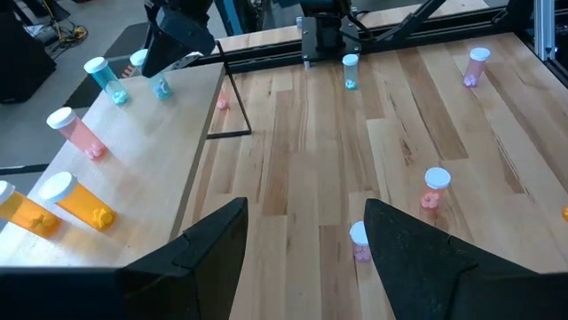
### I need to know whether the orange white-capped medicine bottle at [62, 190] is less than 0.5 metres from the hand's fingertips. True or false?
True

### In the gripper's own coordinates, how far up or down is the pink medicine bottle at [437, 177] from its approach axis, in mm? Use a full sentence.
The gripper's vertical error to the pink medicine bottle at [437, 177], expressed in its own frame, is 74 millimetres down.

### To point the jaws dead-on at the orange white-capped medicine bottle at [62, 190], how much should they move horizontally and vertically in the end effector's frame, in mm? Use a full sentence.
The sideways and vertical offset from the gripper's axis to the orange white-capped medicine bottle at [62, 190] is 188 millimetres left and 43 millimetres down.

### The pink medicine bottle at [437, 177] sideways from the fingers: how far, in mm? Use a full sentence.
The left-right offset of the pink medicine bottle at [437, 177] with respect to the end effector is 164 millimetres right.

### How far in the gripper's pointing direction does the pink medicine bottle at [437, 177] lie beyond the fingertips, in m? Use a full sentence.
Along the tool axis, the pink medicine bottle at [437, 177] sits beyond the tool tip by 0.210 metres.

